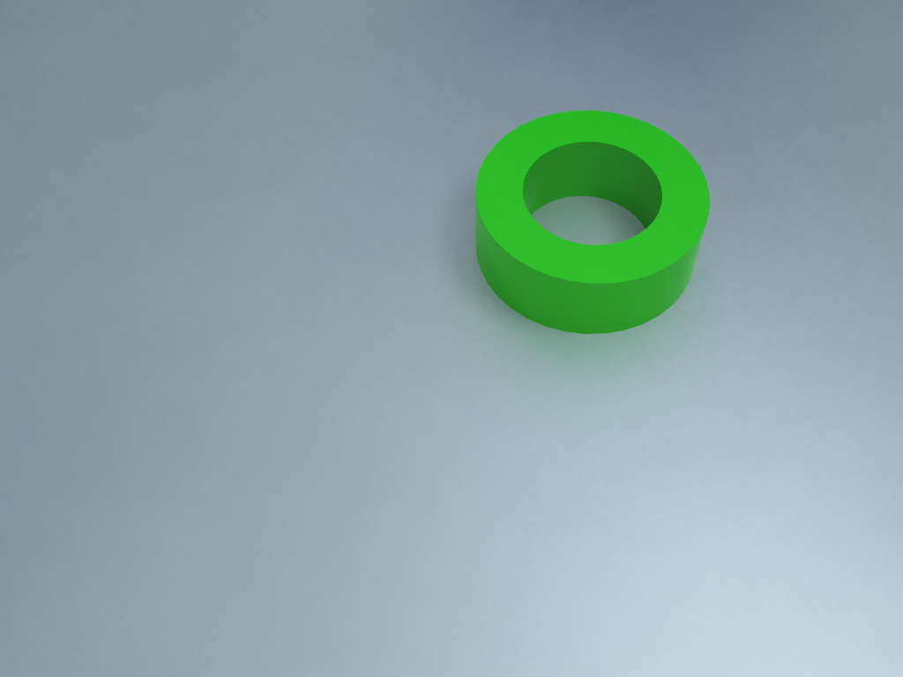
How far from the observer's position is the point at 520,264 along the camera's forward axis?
226 millimetres

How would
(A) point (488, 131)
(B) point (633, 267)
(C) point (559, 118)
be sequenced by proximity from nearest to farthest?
(B) point (633, 267) → (C) point (559, 118) → (A) point (488, 131)

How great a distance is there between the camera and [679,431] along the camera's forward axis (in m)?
0.222

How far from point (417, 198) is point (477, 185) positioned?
1.09 inches

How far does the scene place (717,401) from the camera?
0.226 metres

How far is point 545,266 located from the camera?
224 mm

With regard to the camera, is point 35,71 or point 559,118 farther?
point 35,71

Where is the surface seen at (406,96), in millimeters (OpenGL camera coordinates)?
(-13, 67, -283)

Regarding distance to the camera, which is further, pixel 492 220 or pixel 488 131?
pixel 488 131

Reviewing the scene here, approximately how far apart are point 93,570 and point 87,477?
2.2cm

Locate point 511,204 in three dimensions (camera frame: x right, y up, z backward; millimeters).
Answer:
(14, 30, -235)

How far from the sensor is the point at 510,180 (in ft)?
0.784

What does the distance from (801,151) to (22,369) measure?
20.0 cm

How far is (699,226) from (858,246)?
4.8 cm

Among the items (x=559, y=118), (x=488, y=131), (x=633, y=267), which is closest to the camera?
(x=633, y=267)

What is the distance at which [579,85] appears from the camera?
0.285 meters

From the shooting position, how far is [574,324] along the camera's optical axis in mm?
235

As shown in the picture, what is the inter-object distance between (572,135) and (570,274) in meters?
0.043

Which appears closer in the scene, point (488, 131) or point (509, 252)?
point (509, 252)

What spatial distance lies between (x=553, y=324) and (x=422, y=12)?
0.390 ft

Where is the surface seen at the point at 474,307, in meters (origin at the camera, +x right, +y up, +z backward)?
(0.005, 0.007, -0.242)

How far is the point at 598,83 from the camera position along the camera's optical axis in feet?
0.935

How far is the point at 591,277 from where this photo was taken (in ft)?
0.729
